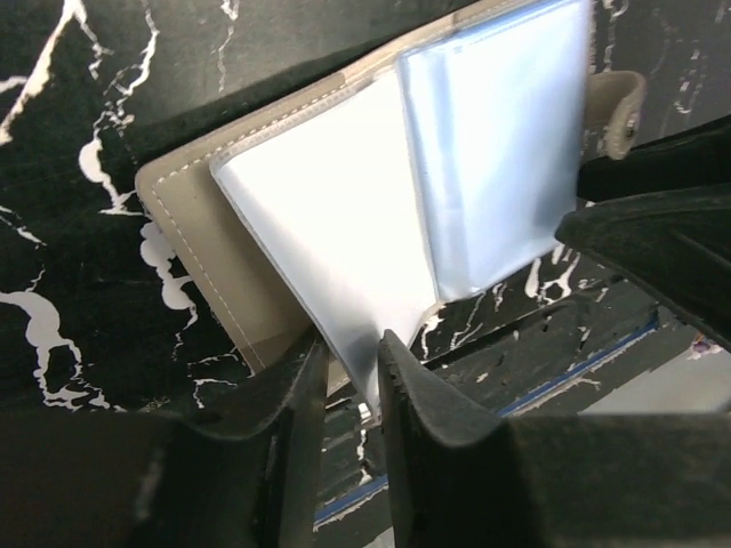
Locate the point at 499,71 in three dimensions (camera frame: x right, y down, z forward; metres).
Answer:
(0.043, -0.063, 0.136)

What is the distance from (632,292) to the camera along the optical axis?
294 millimetres

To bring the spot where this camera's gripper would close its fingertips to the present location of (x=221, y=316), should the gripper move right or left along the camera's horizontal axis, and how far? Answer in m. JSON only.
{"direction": "left", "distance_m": 0.036}

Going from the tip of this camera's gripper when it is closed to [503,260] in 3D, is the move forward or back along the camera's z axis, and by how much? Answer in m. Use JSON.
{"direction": "forward", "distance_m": 0.029}

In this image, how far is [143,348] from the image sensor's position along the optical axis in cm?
13.1

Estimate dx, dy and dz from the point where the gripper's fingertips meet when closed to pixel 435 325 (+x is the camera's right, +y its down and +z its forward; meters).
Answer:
(0.036, 0.003, 0.048)

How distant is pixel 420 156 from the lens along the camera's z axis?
13.6 cm

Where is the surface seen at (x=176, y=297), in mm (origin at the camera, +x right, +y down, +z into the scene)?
(-52, 6, 129)

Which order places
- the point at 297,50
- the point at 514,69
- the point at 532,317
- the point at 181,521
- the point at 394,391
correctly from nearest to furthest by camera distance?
the point at 181,521 → the point at 394,391 → the point at 297,50 → the point at 514,69 → the point at 532,317

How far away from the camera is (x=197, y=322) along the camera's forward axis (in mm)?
137

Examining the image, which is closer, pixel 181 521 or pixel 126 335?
pixel 181 521

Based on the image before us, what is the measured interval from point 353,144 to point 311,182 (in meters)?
0.016

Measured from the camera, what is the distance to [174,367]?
14.0 cm

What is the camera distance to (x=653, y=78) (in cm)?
19.6

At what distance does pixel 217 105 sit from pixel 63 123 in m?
0.034

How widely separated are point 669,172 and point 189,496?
0.651 ft

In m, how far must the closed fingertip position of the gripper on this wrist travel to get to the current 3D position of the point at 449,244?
0.047

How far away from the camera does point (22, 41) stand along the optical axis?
0.087 metres

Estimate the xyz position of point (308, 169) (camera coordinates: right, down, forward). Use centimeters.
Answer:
(-1.2, -2.7, 11.3)

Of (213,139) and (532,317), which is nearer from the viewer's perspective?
(213,139)

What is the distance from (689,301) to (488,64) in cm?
10.6

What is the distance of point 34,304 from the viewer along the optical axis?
111mm

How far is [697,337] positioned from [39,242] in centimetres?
49.4

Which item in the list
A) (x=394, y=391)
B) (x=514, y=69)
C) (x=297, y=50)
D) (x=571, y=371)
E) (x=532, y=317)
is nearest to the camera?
(x=394, y=391)

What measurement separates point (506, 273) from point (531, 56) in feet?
0.267

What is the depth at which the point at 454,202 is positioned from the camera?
14.9 centimetres
